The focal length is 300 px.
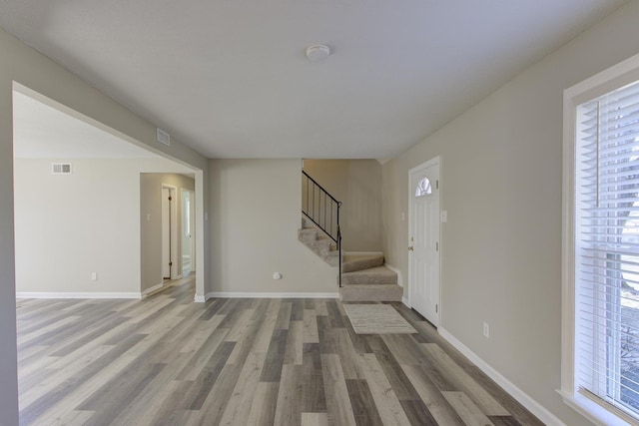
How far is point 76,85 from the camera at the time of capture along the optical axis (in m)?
2.19

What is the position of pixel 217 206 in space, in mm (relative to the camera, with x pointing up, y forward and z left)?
(126, 5309, 1838)

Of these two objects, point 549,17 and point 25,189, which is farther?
point 25,189

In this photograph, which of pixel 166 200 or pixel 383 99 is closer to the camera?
pixel 383 99

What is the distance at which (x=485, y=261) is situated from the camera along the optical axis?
2.64 metres

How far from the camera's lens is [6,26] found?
160 centimetres

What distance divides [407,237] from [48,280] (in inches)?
246

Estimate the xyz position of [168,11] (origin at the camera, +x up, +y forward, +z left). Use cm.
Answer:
(102, 150, 77)

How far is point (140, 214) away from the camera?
5.21 m

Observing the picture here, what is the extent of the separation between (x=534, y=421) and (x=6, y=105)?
378 cm

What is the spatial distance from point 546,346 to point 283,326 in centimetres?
281

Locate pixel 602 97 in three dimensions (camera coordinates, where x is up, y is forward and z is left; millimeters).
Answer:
(622, 1587, -1520)

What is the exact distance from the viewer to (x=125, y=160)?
206 inches

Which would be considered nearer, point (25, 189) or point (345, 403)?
point (345, 403)

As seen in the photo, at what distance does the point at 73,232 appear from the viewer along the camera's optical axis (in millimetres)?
5199

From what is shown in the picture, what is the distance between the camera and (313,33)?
169cm

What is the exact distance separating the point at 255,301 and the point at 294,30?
14.2 ft

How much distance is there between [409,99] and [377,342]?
2590 millimetres

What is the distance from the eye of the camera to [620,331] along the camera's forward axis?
5.05 ft

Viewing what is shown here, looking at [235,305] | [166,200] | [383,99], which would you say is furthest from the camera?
[166,200]

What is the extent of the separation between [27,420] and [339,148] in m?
4.14

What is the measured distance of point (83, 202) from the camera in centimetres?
521

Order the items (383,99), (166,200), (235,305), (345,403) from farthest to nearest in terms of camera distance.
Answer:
(166,200) > (235,305) > (383,99) > (345,403)
